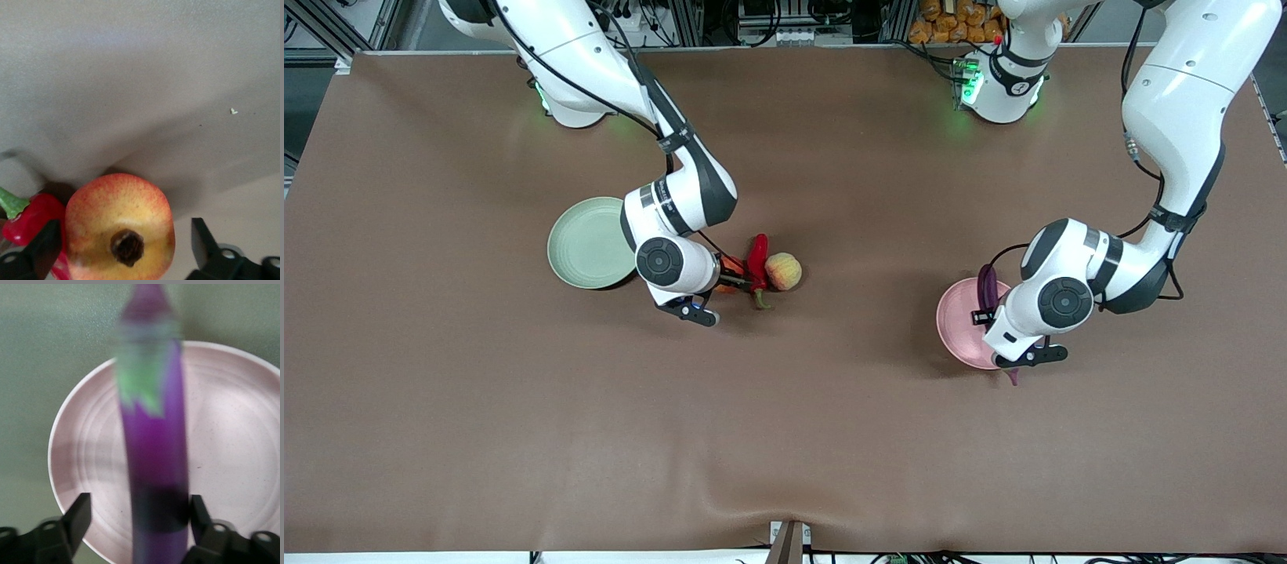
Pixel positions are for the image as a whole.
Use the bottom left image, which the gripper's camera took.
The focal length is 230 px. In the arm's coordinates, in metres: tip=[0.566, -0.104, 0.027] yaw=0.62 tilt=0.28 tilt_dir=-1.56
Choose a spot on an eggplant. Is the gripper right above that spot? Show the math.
Eggplant: pixel (153, 442)
Going straight down, the gripper lands at: (140, 511)
Error right in the image: about 0.012 m
Error up in the image: about 0.059 m
Image right, in the arm's axes = (cos(yaw), sin(yaw)) = (cos(0.62), sin(0.62)) = (0.814, 0.581)
Image up, in the arm's axes = (-sin(yaw), cos(yaw)) = (-0.581, 0.814)
Move = error right * image right + error up * image up = 0.012 * (0.814, 0.581) + 0.059 * (-0.581, 0.814) = (-0.025, 0.055) m
New position = tip + move = (0.566, -0.104) + (-0.025, 0.055) = (0.541, -0.049) m
Length of the move = sqrt((-0.025)^2 + 0.055^2) = 0.060 m
Lined up (within 0.02 m)? 0.060 >= 0.02, so no
